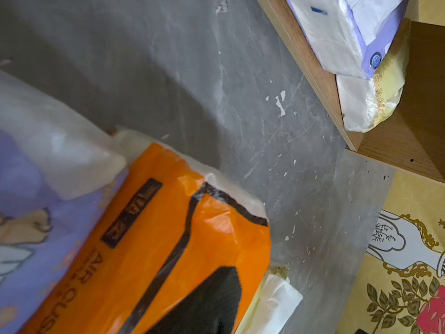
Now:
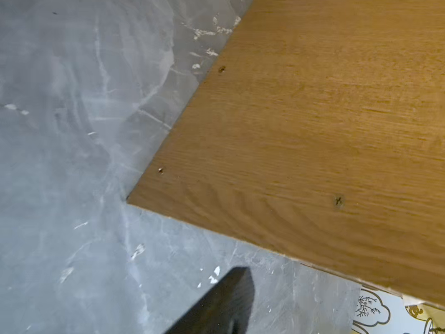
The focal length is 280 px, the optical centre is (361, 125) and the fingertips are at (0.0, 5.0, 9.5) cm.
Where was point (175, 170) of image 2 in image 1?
out of view
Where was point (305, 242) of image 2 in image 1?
out of view
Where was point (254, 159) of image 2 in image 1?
out of view
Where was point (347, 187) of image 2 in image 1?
out of view
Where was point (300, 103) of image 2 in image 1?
out of view
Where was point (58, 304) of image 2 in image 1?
[145, 7]
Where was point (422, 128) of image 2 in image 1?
out of view
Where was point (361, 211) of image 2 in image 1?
out of view
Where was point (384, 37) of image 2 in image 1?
out of view
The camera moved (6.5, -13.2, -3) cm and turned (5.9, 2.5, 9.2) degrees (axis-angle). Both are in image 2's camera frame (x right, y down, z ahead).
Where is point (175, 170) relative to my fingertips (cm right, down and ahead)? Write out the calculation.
Same point in image 1: out of view, so can't triangulate
Depth by eye ≈ 21.8 cm
Right of the camera ≈ -14.5 cm
Down from the camera ≈ 3.3 cm
Offset = (right, down, depth) - fingertips = (-14.5, 3.3, 21.8) - (0.0, 5.0, 9.5) = (-14.5, -1.7, 12.3) cm
If I closed now, would that point be between the fingertips? no
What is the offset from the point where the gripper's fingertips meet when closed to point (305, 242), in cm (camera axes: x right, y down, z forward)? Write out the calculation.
Same point in image 1: out of view, so can't triangulate
Depth by eye ≈ 16.7 cm
Right of the camera ≈ -3.3 cm
Down from the camera ≈ 6.6 cm
Offset = (right, down, depth) - fingertips = (-3.3, 6.6, 16.7) - (0.0, 5.0, 9.5) = (-3.3, 1.6, 7.2) cm
If I closed now, would that point be between the fingertips? no
